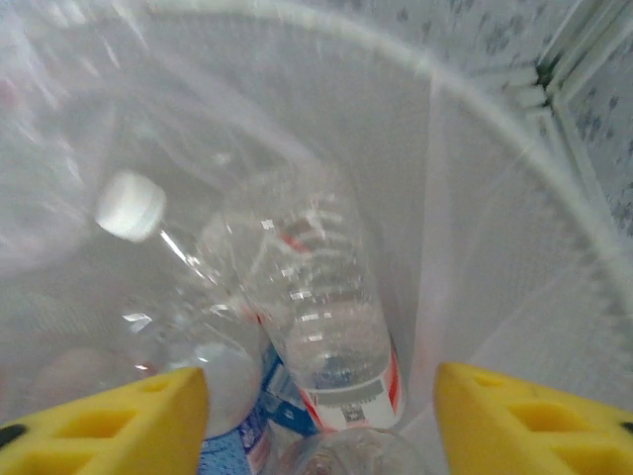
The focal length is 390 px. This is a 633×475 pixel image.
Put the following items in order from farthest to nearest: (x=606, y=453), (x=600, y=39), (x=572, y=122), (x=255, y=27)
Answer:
(x=572, y=122) → (x=600, y=39) → (x=255, y=27) → (x=606, y=453)

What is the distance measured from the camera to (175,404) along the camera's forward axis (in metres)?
0.07

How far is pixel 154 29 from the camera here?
0.13m

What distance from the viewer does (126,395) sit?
75 millimetres

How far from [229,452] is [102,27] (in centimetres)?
19.9

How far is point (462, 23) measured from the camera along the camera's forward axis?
0.39 metres

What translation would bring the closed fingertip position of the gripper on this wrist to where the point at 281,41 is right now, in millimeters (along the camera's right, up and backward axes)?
(-13, 101, -35)

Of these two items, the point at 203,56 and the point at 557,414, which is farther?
the point at 203,56

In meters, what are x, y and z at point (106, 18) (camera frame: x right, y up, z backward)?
(-0.072, 0.074, -0.129)

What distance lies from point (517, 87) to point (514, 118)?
0.05 m

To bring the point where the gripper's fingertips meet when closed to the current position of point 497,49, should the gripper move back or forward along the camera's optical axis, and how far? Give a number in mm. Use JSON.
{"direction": "forward", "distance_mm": 337}

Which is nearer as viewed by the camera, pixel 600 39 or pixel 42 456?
pixel 42 456

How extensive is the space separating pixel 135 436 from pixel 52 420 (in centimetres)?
1.8

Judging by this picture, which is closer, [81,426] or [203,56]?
[81,426]

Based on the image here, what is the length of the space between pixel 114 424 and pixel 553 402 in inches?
3.22

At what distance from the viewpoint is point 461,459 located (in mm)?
79

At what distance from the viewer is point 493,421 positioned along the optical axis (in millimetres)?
65

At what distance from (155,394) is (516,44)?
19.54 inches

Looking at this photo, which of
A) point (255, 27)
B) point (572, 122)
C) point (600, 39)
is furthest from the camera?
point (572, 122)

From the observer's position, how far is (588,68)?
42.1 centimetres

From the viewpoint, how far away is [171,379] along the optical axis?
0.08 meters

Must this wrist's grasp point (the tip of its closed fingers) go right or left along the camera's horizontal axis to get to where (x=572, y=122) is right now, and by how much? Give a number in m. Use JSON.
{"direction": "right", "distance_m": 0.302}

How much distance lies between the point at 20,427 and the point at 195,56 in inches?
4.91

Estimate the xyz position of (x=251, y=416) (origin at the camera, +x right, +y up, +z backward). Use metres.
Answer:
(-0.035, -0.094, -0.202)

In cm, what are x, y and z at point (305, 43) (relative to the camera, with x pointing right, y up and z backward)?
(-0.4, 6.4, -12.6)

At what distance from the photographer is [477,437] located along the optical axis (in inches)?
2.80

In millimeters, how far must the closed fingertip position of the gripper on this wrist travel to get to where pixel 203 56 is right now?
120
